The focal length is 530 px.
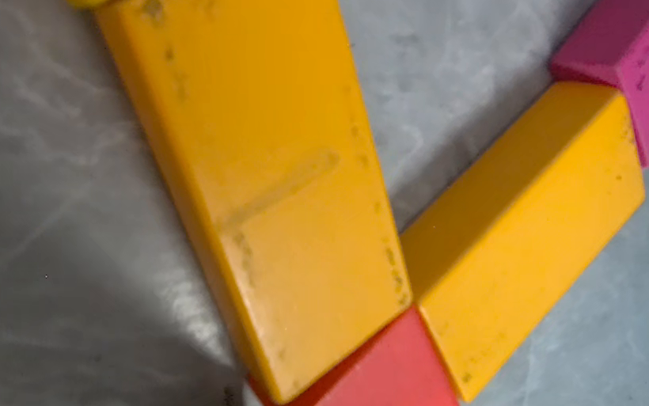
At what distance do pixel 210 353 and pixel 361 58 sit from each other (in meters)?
0.056

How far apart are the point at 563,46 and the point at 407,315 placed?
68 millimetres

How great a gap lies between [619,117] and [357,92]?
68 millimetres

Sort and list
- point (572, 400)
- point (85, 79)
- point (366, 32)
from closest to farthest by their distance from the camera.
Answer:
1. point (85, 79)
2. point (366, 32)
3. point (572, 400)

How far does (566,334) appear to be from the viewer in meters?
0.159

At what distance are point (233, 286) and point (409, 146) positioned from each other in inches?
1.85

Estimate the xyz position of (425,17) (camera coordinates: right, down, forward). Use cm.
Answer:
(1.8, -3.3, 10.1)

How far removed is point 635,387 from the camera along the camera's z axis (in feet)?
0.620

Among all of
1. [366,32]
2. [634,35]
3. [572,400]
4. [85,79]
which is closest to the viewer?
[85,79]

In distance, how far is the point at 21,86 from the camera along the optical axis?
65 millimetres

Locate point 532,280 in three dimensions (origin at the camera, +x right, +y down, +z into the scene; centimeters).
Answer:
(4.1, 1.4, 11.6)

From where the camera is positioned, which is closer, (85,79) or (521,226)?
(85,79)

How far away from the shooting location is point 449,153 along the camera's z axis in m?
0.114

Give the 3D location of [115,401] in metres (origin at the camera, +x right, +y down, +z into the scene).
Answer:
(-0.035, 0.030, 0.087)

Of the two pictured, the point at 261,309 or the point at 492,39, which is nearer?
the point at 261,309

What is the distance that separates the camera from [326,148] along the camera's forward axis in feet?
0.261

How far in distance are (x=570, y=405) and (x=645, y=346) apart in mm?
36

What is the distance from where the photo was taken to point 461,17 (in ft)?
0.348

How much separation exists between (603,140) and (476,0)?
0.038 m

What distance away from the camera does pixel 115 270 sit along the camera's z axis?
0.080 meters

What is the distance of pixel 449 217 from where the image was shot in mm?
111

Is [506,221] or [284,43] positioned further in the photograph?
[506,221]

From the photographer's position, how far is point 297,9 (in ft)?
0.231
